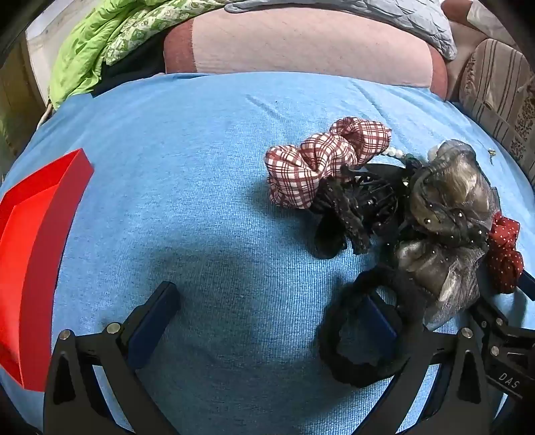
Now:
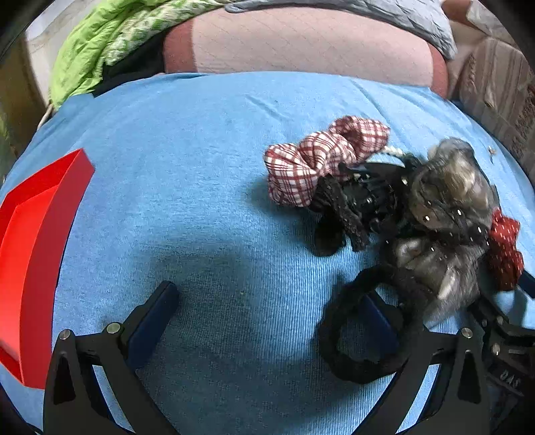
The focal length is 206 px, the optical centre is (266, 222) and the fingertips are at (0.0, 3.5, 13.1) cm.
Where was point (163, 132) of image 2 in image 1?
[162, 132]
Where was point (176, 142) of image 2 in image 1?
[175, 143]
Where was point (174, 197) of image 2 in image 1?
[174, 198]
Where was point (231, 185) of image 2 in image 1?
[231, 186]
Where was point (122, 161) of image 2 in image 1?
[121, 161]
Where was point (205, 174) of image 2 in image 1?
[205, 175]
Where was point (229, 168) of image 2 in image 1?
[229, 170]
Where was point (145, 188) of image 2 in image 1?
[144, 189]
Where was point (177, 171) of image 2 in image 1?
[177, 172]
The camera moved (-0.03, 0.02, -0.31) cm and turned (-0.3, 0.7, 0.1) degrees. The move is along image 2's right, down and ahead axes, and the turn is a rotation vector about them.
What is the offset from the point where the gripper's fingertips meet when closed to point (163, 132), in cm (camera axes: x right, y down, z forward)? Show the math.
Same point in image 1: (162, 132)
Lens distortion: too large to triangulate
Depth by eye ≈ 20.0 cm
Right of the camera ≈ -11.9 cm
Down from the camera ≈ -10.5 cm
From the fingertips = (right, down, depth) - fingertips = (-11.9, -10.5, 20.0) - (0.0, 3.5, 13.1) = (-11.9, -14.0, 6.9) cm
Would the fingertips close on that exact spot? no
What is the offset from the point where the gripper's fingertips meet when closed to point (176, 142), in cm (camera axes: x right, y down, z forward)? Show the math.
Same point in image 1: (175, 143)
Lens distortion: too large to triangulate
Depth by eye ≈ 18.4 cm
Right of the camera ≈ -9.1 cm
Down from the camera ≈ -8.2 cm
From the fingertips = (right, down, depth) - fingertips = (-9.1, -8.2, 18.4) - (0.0, 3.5, 13.1) = (-9.1, -11.7, 5.3) cm
Would the fingertips close on that exact spot? no
